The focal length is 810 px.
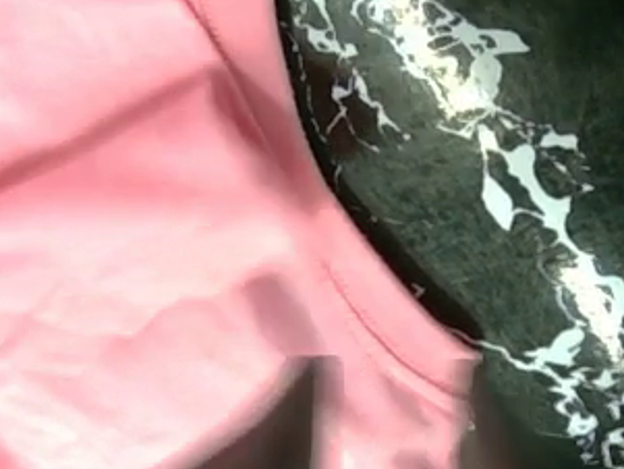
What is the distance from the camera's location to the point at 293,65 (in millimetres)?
181

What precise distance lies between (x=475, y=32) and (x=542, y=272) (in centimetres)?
6.8

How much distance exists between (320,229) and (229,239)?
24mm

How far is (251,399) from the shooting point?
26.7cm

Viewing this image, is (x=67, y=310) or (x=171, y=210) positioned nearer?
(x=171, y=210)

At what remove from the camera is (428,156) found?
0.613ft

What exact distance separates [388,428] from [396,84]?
11.8cm

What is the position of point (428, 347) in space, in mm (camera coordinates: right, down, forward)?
(32, 31, 222)

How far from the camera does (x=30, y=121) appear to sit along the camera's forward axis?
20.0 centimetres

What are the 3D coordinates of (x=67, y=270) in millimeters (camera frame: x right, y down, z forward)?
(-65, 10, 226)

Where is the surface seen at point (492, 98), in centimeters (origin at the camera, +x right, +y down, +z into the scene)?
(3.8, -2.9, 17.1)

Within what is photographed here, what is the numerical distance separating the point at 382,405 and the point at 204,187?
0.296ft

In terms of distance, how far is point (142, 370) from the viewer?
269 mm

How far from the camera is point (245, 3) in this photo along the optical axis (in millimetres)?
166

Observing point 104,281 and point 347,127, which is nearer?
point 347,127

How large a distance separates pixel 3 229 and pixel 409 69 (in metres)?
0.116

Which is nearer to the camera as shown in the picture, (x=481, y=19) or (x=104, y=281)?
(x=481, y=19)

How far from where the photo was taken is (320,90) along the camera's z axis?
18.3cm

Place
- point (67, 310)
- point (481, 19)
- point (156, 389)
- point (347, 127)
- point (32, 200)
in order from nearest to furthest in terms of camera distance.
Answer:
point (481, 19) → point (347, 127) → point (32, 200) → point (67, 310) → point (156, 389)

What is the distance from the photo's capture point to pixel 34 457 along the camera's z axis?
0.309 m

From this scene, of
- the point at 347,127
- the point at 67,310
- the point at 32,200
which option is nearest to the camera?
the point at 347,127

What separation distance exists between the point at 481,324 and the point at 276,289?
0.188 ft

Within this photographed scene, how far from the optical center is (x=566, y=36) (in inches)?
6.16
